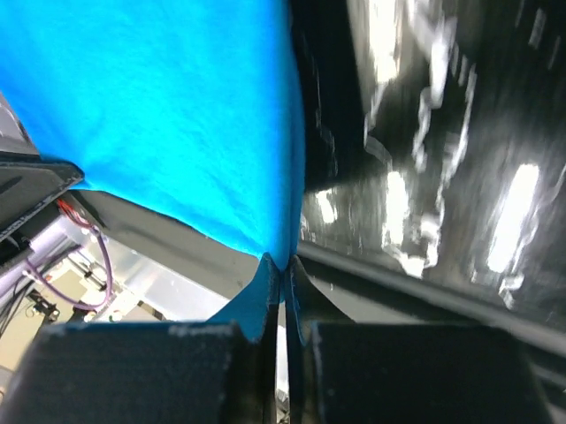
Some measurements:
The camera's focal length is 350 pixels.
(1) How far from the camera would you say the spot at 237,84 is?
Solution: 114mm
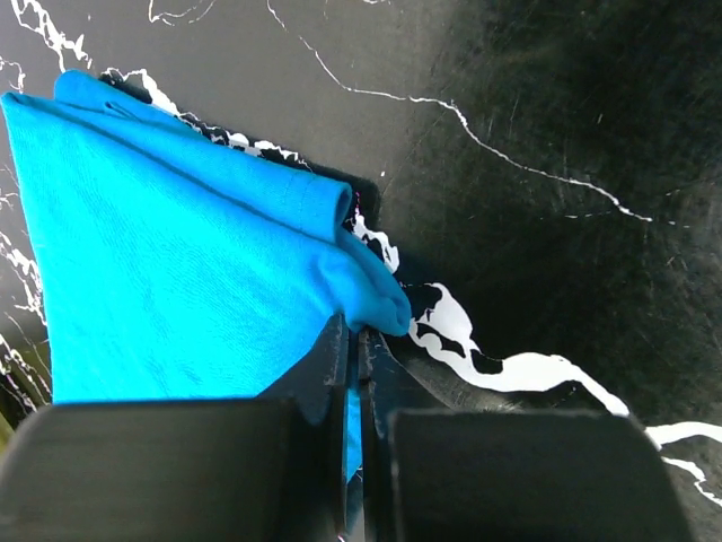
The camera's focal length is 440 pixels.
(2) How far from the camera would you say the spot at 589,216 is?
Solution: 105mm
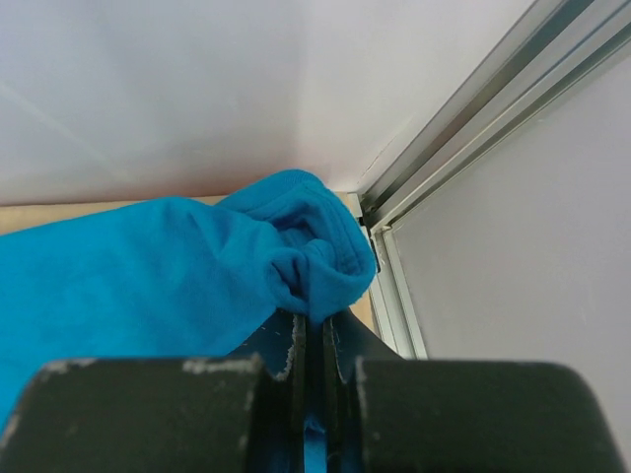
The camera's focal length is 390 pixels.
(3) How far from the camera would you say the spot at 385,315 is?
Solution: 329mm
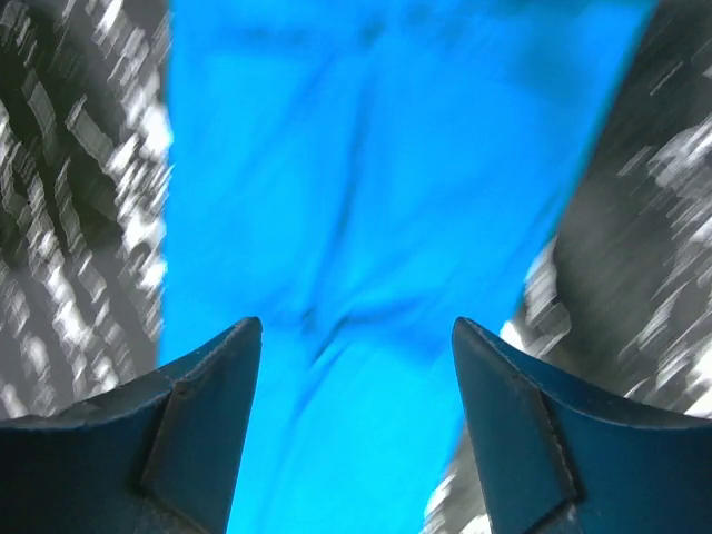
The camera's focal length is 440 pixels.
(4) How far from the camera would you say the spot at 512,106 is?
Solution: 219mm
